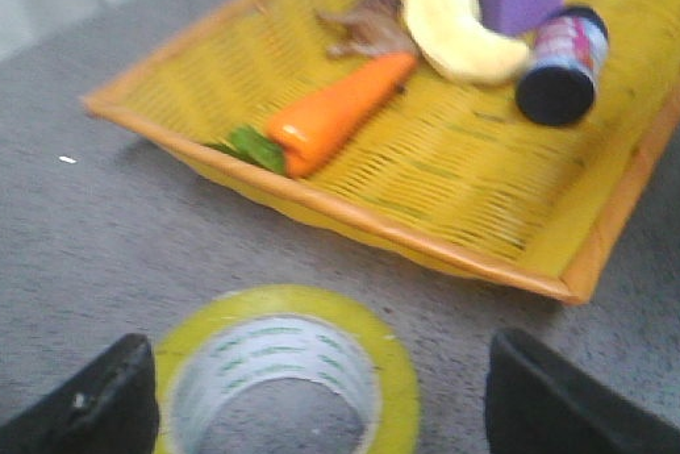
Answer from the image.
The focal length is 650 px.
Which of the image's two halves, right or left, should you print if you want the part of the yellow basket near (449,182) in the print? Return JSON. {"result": "right"}
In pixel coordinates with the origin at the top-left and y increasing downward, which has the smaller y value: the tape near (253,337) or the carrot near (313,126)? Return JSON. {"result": "the carrot"}
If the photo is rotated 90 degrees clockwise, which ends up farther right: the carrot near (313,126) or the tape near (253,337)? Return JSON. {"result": "the carrot"}
